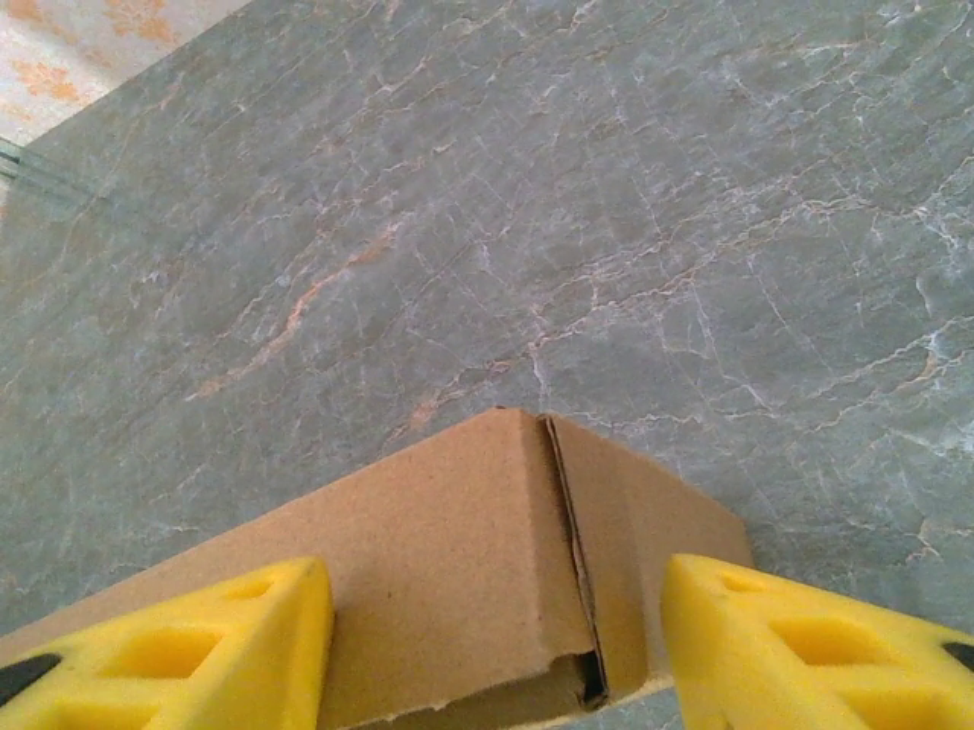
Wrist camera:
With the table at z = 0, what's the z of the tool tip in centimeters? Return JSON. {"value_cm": 13.4}
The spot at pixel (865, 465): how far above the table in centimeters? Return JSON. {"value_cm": 0.0}
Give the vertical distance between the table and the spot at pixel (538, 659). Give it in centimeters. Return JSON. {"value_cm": 14.7}
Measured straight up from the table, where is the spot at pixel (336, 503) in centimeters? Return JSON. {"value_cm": 13.5}
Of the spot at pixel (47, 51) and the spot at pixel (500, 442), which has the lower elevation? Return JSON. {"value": "spot at pixel (47, 51)"}
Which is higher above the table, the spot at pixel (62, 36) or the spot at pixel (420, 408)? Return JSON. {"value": "spot at pixel (62, 36)"}
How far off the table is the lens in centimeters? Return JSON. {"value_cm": 22.1}
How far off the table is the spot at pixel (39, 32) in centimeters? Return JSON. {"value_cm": 6.4}
